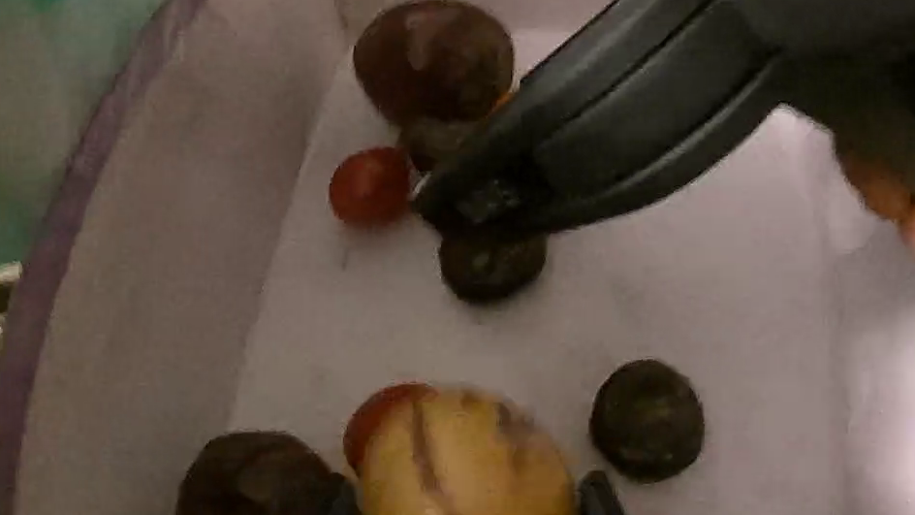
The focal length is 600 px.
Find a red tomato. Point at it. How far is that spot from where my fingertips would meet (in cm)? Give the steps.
Where the fingertips would meet: at (469, 499), depth ≈ 13.1 cm
Red tomato: at (372, 183), depth ≈ 22.8 cm
Ahead = object depth - fingertip depth = 22.8 - 13.1 = 9.7 cm
Right of the fingertips ≈ -3.8 cm
Down from the fingertips ≈ -9.7 cm
Distance = √(ahead² + right² + down²) = √(9.7² + (-3.8)² + (-9.7)²) = 14.2 cm
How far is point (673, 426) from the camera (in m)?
0.183
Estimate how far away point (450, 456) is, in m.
0.097
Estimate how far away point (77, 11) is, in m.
0.123
